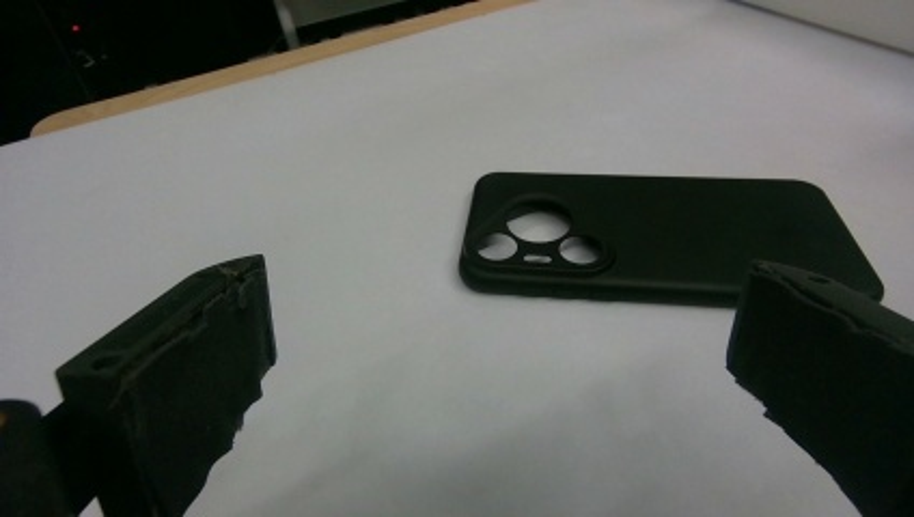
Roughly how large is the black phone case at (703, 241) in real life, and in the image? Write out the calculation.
Physical size ≈ 16.3 cm
Edges: (465, 235), (857, 245)
Size in the image = sqrt((857 - 465)^2 + (245 - 235)^2) = 392 px
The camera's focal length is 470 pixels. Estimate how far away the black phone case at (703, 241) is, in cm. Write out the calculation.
Distance = focal length * physical size / size in the image = 470 * 16.3 / 392 = 19.5 cm
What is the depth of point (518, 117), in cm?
30.3
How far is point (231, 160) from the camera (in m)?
0.295
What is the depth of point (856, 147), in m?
0.252
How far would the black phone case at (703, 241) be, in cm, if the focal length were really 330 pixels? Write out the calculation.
Distance = focal length * physical size / size in the image = 330 * 16.3 / 392 = 13.7 cm
